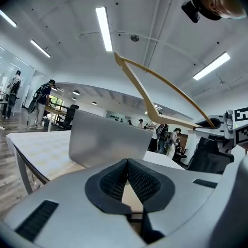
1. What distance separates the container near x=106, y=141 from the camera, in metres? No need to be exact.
approximately 0.3 m
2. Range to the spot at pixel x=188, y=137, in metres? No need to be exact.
approximately 3.5 m
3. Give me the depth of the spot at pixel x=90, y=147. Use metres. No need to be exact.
approximately 0.3 m
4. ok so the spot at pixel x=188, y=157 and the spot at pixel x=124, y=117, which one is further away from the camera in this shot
the spot at pixel x=124, y=117
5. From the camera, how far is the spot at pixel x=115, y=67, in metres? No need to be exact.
approximately 3.2 m
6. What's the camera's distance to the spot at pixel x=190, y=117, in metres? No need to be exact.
approximately 3.2 m
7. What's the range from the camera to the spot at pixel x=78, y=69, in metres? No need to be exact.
approximately 3.2 m
